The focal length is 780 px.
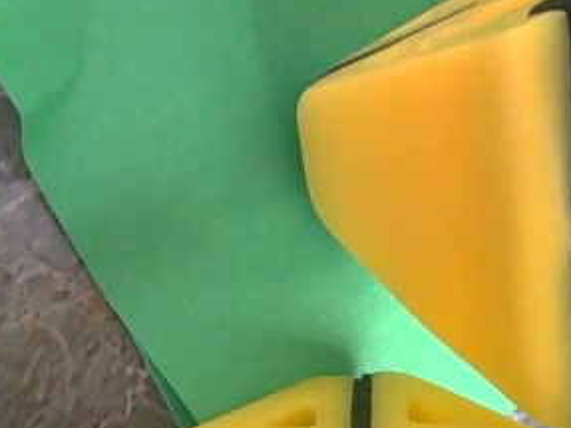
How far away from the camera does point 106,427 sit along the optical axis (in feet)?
0.280

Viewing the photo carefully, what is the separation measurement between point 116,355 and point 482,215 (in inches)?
1.67

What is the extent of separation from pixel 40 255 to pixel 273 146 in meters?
0.027

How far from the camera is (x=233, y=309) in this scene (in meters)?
0.090

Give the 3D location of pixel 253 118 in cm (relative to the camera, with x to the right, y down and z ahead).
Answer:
(-0.3, -1.1, 8.7)

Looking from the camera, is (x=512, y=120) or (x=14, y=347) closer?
(x=512, y=120)

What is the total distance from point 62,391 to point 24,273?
1.3cm

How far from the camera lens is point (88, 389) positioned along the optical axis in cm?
8.4

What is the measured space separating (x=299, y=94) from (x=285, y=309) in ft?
0.081

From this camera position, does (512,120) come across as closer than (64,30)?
Yes

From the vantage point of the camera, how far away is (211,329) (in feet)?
0.292

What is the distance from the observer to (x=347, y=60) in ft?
0.290

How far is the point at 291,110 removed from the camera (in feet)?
0.291

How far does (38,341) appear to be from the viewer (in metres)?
0.081

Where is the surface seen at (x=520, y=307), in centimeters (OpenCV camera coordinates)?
(1.9, 0.7, 6.2)

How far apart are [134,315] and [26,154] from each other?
2.0 centimetres

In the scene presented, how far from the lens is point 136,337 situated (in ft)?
0.279

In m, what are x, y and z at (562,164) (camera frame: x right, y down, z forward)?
(0.020, -0.004, 0.055)

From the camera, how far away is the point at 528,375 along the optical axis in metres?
0.064

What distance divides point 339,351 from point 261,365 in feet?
0.033
